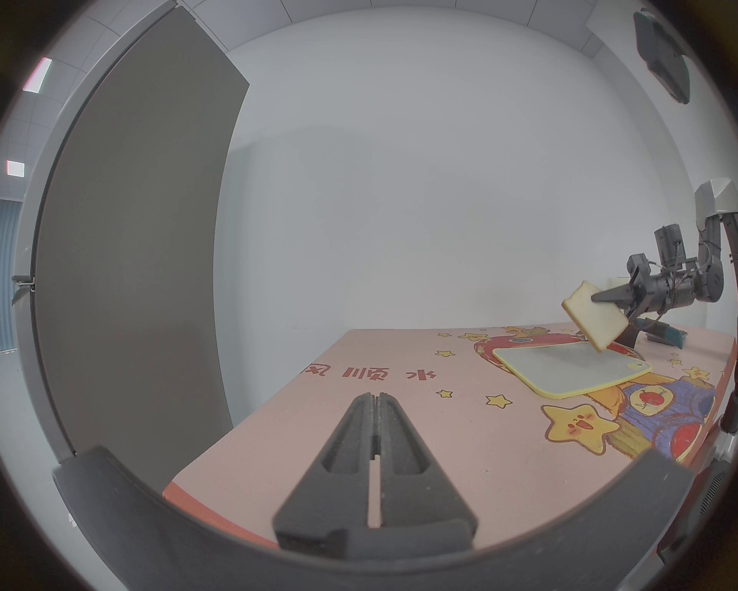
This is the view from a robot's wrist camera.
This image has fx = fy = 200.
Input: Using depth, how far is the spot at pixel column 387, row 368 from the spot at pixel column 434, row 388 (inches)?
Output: approx. 3.3 in
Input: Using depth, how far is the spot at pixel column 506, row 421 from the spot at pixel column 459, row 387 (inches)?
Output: approx. 3.1 in
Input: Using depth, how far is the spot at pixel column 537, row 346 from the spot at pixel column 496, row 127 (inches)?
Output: approx. 27.3 in
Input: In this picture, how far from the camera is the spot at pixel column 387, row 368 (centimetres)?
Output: approx. 30.0 cm
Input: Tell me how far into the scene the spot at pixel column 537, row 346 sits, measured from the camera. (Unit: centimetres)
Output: approx. 34.4 cm
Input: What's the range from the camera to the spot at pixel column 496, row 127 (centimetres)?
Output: approx. 48.0 cm
